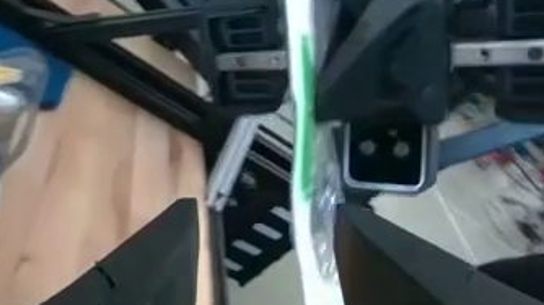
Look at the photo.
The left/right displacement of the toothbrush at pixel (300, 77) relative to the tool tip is 1.8cm right.
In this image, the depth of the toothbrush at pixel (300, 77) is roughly 18.6cm.
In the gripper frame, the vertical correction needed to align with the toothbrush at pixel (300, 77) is 0.9cm up.
